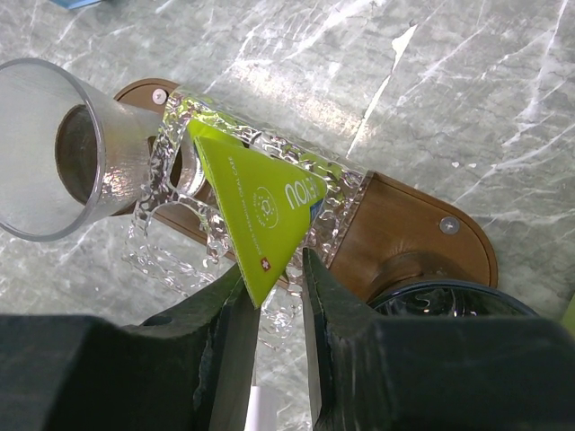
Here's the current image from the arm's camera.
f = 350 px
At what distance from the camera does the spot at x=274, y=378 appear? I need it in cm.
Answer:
roughly 29.1cm
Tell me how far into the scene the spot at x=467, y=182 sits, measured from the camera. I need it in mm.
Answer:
roughly 239mm
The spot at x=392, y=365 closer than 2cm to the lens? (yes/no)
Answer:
no
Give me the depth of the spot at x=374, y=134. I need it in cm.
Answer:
roughly 25.1cm
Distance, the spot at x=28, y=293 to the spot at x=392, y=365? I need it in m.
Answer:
roughly 0.431m
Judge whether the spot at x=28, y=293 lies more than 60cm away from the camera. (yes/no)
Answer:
no
